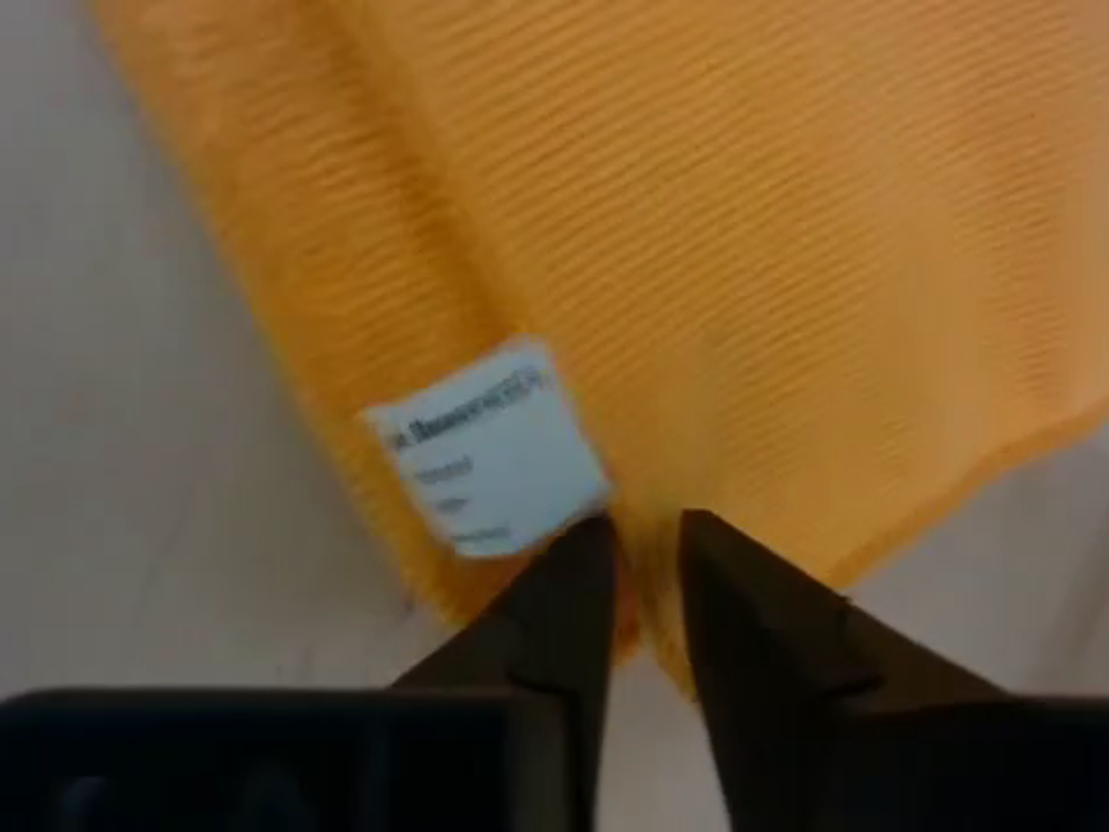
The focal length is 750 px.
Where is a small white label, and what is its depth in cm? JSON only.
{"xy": [486, 444], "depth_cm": 9.5}
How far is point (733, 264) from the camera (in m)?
0.11
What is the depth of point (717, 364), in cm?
10.9
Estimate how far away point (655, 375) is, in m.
0.11
